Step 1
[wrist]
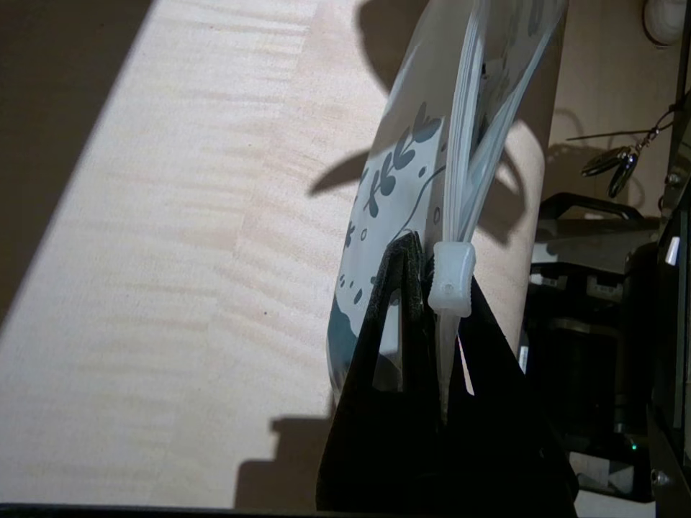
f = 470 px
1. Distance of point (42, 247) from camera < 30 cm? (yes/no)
Yes.
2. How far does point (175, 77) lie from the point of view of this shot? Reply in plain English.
That's 22.4 cm.
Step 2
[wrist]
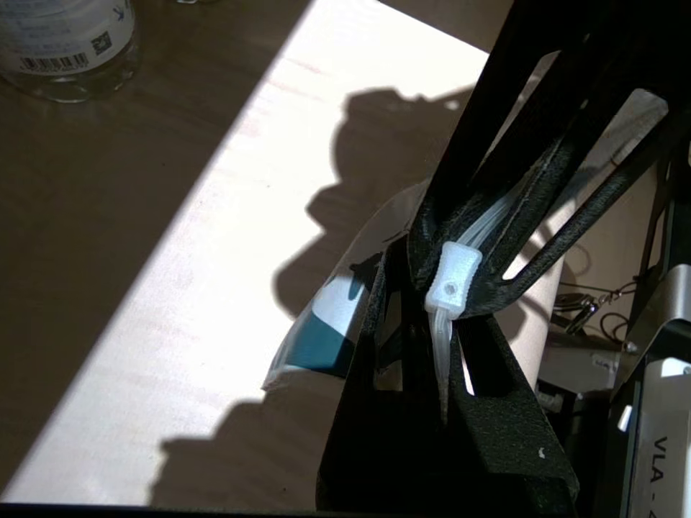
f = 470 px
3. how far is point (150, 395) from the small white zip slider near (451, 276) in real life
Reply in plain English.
16.2 cm
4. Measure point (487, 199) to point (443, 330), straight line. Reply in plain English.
It's about 2.8 cm.
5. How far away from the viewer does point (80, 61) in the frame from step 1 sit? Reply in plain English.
Estimated at 22.7 cm.
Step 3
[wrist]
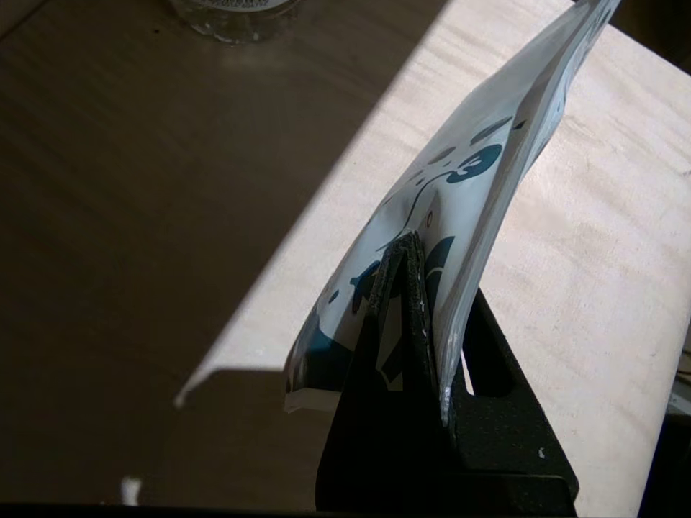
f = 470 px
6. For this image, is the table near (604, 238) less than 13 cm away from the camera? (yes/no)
No.
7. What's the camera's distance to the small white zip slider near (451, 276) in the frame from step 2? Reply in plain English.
About 9.0 cm from the camera.
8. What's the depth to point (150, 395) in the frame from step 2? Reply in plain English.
That's 20.3 cm.
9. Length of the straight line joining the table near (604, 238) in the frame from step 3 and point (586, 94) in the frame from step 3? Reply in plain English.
Just about 8.7 cm.
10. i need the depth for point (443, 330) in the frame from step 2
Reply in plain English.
Depth: 9.0 cm.
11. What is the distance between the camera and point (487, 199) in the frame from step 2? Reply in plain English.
The camera is 9.3 cm from point (487, 199) in the frame from step 2.
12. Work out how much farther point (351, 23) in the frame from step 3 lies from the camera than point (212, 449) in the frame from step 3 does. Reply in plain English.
Estimated 7.0 cm.
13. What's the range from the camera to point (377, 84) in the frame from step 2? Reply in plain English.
Point (377, 84) in the frame from step 2 sits about 27.8 cm away.
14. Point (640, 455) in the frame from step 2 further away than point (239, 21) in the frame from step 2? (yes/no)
Yes.
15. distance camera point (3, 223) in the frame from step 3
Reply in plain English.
Looks like 18.8 cm.
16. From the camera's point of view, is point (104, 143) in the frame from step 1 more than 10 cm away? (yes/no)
Yes.
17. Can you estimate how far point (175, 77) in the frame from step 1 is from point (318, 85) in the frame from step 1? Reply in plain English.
Roughly 6.6 cm in a straight line.
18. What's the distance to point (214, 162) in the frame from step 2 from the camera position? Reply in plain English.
I'd say 24.5 cm.
